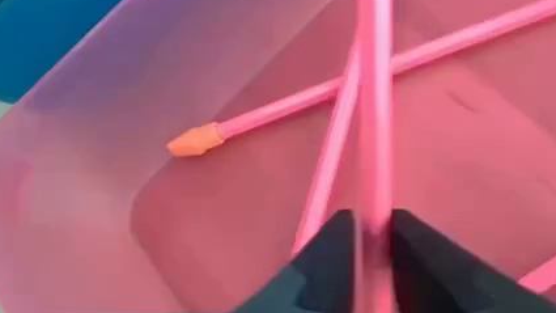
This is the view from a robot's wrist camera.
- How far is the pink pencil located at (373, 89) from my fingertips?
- approx 4 cm
